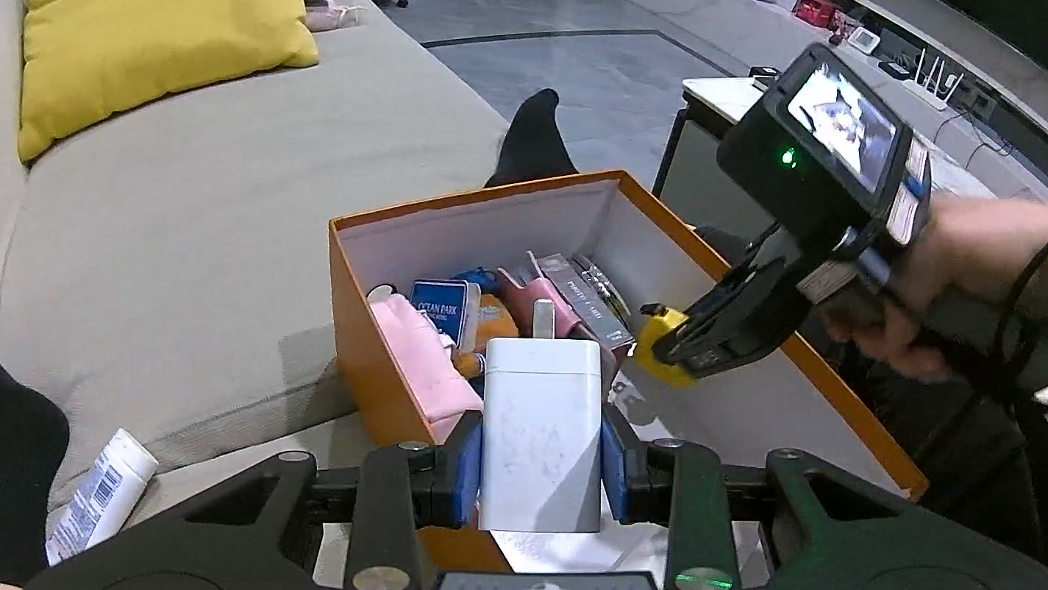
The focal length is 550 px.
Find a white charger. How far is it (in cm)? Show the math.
Location: (541, 431)
Edge pixels: (483, 426), (600, 431)
Span in the image = sqrt((600 - 483)^2 + (431 - 426)^2) = 117 px
Actual span ≈ 3.0 cm
Depth = focal length * actual span / span in the image = 550 * 3.0 / 117 = 14.1 cm
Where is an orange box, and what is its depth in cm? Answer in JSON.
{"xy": [365, 314], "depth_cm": 24.7}
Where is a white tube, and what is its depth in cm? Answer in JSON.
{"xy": [97, 495], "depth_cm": 22.4}
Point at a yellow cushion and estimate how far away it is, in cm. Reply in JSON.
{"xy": [151, 5], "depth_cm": 51.0}
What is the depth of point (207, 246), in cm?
39.5
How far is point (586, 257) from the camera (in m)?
0.423
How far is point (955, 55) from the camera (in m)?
1.540
